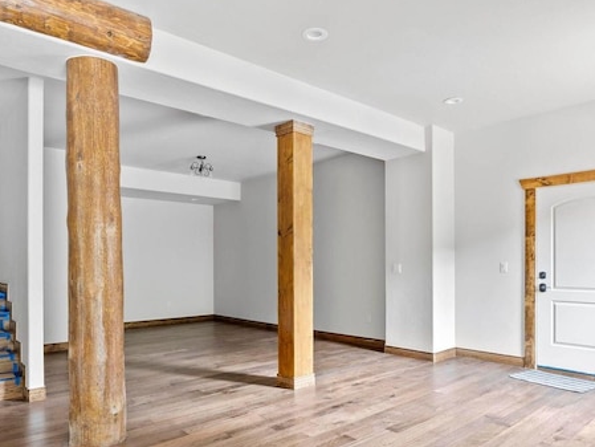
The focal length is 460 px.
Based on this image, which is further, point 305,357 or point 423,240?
point 423,240

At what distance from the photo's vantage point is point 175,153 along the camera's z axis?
6.86 meters

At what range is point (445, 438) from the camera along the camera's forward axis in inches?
123

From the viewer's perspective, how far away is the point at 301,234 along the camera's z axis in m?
4.63

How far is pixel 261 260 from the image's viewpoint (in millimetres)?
8631

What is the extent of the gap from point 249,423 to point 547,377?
3.29 m

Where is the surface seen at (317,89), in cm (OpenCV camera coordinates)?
(19, -128, 455)

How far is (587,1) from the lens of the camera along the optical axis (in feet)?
10.0

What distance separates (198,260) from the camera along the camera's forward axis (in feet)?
31.2

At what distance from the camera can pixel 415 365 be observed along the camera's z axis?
5.34 metres

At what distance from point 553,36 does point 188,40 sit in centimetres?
273

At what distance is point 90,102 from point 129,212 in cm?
574

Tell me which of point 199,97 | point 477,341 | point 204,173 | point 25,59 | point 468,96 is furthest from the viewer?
point 204,173

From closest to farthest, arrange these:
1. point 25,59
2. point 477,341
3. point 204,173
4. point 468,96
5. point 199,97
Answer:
point 25,59
point 199,97
point 468,96
point 477,341
point 204,173

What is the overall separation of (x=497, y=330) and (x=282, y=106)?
12.1 feet

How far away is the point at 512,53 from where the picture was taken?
3.81 metres

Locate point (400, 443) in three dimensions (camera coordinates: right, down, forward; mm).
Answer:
(709, 1508, 3040)

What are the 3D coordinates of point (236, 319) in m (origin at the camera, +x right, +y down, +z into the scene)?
(-1.21, 1.91, 9.09)

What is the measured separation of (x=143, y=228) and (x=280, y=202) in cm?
490

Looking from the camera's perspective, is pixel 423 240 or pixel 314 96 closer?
pixel 314 96

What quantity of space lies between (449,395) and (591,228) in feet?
7.81

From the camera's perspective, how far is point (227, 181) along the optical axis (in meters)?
8.89
